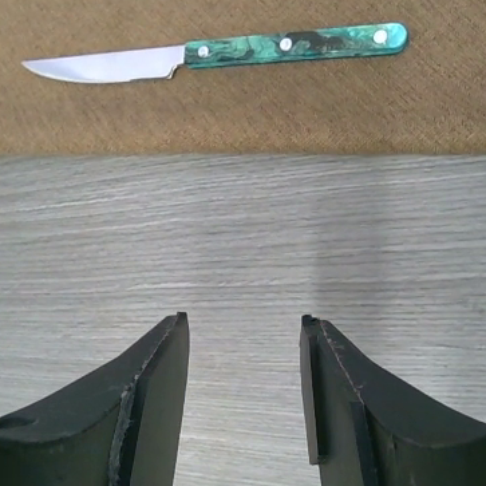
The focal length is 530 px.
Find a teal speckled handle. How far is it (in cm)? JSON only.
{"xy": [364, 40], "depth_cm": 24.2}
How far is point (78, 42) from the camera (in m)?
0.31
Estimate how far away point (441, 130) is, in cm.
23.2
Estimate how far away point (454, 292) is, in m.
0.24
